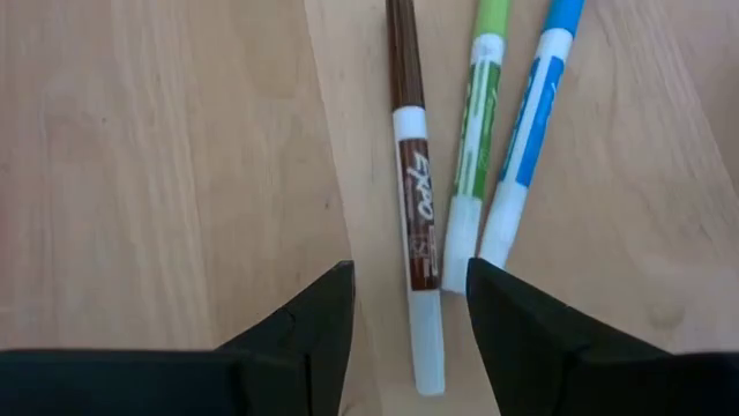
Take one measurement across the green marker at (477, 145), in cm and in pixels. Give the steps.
True size ~ 1.0 cm
Edges: (459, 143), (490, 147)
Size in pixels = sqrt((490 - 459)**2 + (147 - 143)**2) = 31 px
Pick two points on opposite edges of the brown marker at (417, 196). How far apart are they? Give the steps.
True size ~ 1.0 cm
Edges: (400, 198), (432, 195)
Size in pixels = sqrt((432 - 400)**2 + (198 - 195)**2) = 32 px
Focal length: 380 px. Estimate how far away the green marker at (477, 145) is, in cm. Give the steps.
Distance from the camera = focal length * true size / size in pixels = 380 * 1.0 / 31 = 12.3 cm
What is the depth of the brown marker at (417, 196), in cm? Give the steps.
Distance from the camera = focal length * true size / size in pixels = 380 * 1.0 / 32 = 11.9 cm
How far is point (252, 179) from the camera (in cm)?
12.5
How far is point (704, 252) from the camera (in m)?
0.128
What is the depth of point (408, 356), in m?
0.117
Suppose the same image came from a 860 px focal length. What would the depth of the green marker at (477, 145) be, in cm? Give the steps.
Distance from the camera = focal length * true size / size in pixels = 860 * 1.0 / 31 = 27.7 cm
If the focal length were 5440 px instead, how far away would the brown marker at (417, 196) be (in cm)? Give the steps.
Distance from the camera = focal length * true size / size in pixels = 5440 * 1.0 / 32 = 170.0 cm
